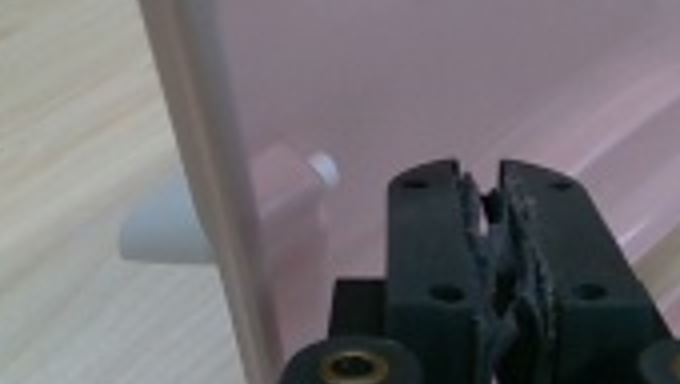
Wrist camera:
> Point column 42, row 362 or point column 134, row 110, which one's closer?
point column 42, row 362
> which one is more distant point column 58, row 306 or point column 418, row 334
point column 58, row 306
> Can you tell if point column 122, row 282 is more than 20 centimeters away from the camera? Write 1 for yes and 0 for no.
1
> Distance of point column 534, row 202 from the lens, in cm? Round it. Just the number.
10
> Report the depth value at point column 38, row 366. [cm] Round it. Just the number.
33
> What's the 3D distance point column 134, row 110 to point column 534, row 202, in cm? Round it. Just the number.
31
